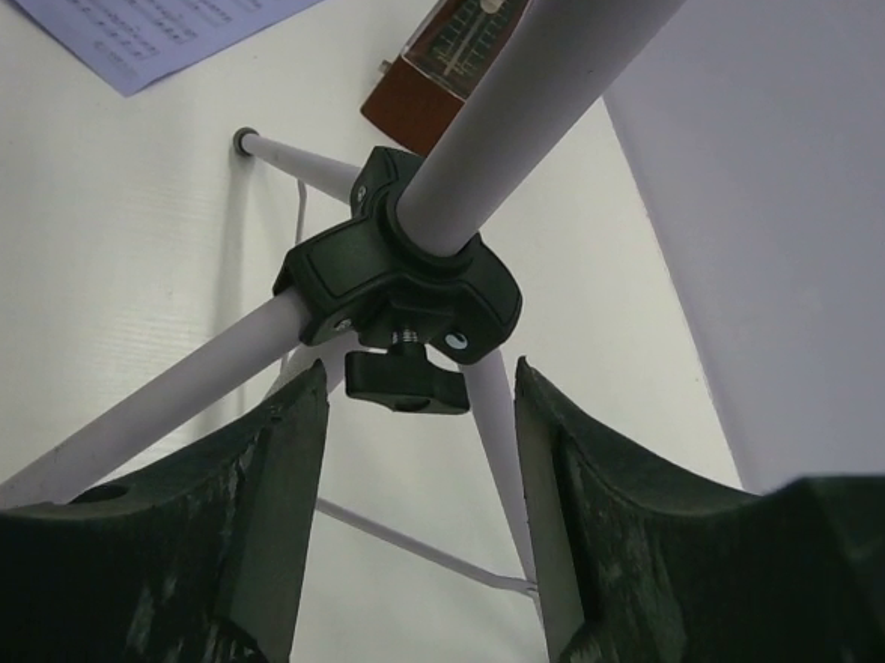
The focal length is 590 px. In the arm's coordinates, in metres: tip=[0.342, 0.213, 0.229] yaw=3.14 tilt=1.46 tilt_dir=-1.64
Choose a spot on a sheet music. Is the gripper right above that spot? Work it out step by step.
Sheet music: at (140, 9)
Where the gripper would land: (419, 383)
Offset right in the picture ≈ -0.135 m
Offset up in the picture ≈ 0.372 m
Picture right, in the arm's axes = (cos(yaw), sin(yaw)) = (cos(3.14), sin(3.14)) = (-1.000, 0.002)
Picture up, in the arm's axes = (-sin(yaw), cos(yaw)) = (-0.002, -1.000)
Move = offset right × picture right + offset up × picture up = -0.135 × (-1.000, 0.002) + 0.372 × (-0.002, -1.000) = (0.134, -0.372) m
New position = tip + move = (0.342, 0.213) + (0.134, -0.372) = (0.476, -0.159) m
Distance to move = √(0.134² + (-0.372)²) = 0.395 m
Lined up (within 0.02 m)? 0.395 ≥ 0.02, so no
